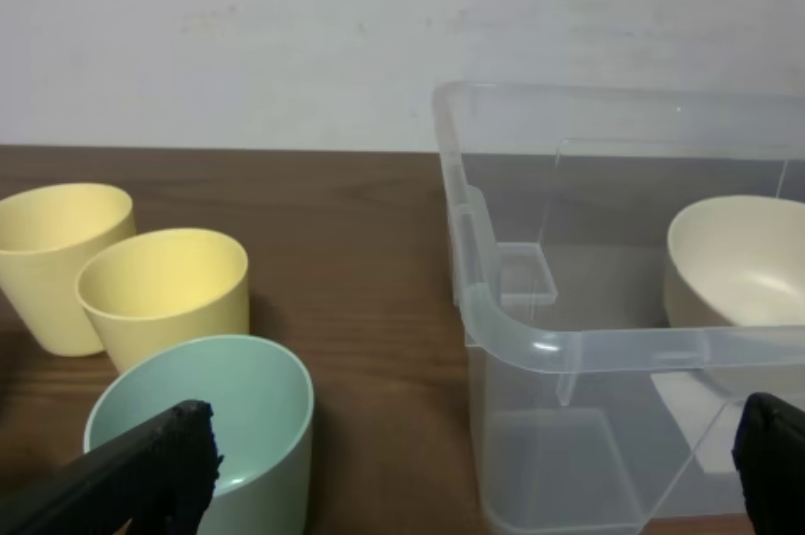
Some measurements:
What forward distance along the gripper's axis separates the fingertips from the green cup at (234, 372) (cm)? 12.2
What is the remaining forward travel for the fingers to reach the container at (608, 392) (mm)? 69
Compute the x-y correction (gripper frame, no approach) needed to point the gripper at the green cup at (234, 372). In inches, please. left 4.1, down 3.6
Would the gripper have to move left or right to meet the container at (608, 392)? right
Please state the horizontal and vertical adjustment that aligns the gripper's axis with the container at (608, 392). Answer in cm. right 4.9, down 5.5
